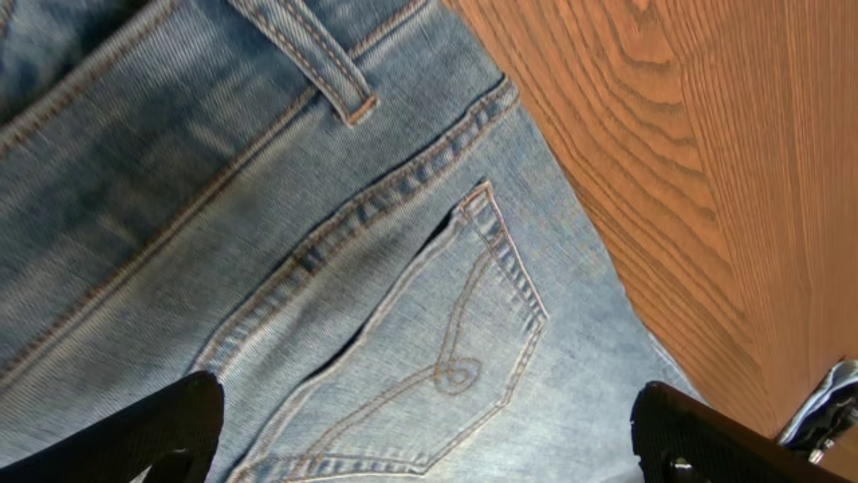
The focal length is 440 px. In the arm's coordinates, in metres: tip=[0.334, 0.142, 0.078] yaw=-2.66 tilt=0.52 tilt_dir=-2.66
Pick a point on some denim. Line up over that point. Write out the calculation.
Denim: at (296, 226)
Going straight down, the gripper lands at: (316, 247)
Offset right in the picture ≈ -0.005 m
Offset up in the picture ≈ 0.009 m
Picture right, in the arm's axes = (cos(yaw), sin(yaw)) = (cos(-2.66), sin(-2.66)) = (-0.886, -0.463)
Picture up, in the arm's axes = (-sin(yaw), cos(yaw)) = (0.463, -0.886)
Move = offset right × picture right + offset up × picture up = -0.005 × (-0.886, -0.463) + 0.009 × (0.463, -0.886) = (0.009, -0.006) m
New position = tip + move = (0.334, 0.142) + (0.009, -0.006) = (0.343, 0.136) m
Distance to move = √(0.009² + (-0.006)²) = 0.011 m
Lined up before the move (within 0.02 m)? 0.011 < 0.02, so yes
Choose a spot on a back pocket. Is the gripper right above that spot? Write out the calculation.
Back pocket: at (418, 384)
Going straight down, the gripper lands at: (316, 247)
Offset right in the picture ≈ 0.041 m
Offset up in the picture ≈ -0.082 m
Picture right, in the arm's axes = (cos(yaw), sin(yaw)) = (cos(-2.66), sin(-2.66)) = (-0.886, -0.463)
Picture up, in the arm's axes = (-sin(yaw), cos(yaw)) = (0.463, -0.886)
Move = offset right × picture right + offset up × picture up = 0.041 × (-0.886, -0.463) + (-0.082) × (0.463, -0.886) = (-0.074, 0.054) m
New position = tip + move = (0.334, 0.142) + (-0.074, 0.054) = (0.260, 0.196) m
Distance to move = √((-0.074)² + 0.054²) = 0.092 m
Lined up (within 0.02 m)? 0.092 ≥ 0.02, so no
